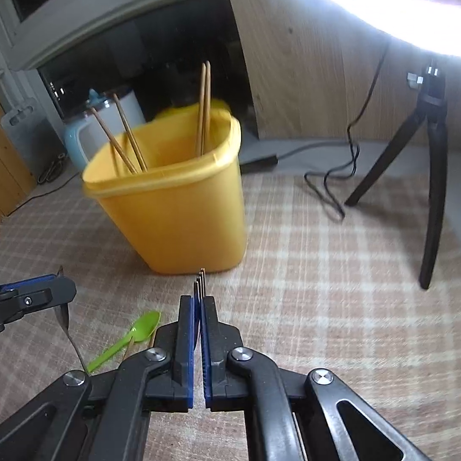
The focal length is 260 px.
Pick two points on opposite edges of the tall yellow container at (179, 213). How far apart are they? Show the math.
Real size ~ 17.3 cm
Edge pixels: (159, 118), (168, 273)
Apparent size = sqrt((168 - 159)**2 + (273 - 118)**2) = 155 px
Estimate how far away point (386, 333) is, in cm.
17.7
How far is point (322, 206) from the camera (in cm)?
30.6
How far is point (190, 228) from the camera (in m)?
0.231
